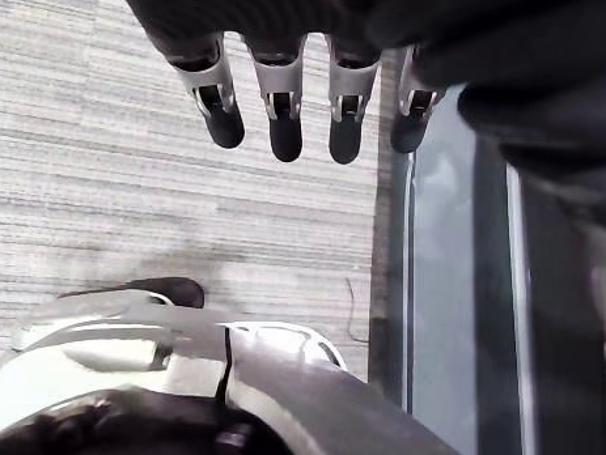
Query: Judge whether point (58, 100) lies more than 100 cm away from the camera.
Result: No.
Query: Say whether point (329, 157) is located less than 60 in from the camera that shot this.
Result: Yes.
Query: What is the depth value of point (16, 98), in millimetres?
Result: It's 566 mm away.
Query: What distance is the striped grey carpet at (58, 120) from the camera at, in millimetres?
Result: That's 573 mm.
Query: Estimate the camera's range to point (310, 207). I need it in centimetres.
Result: 63.5 cm.
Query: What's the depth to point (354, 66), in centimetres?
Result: The camera is 13.1 cm from point (354, 66).
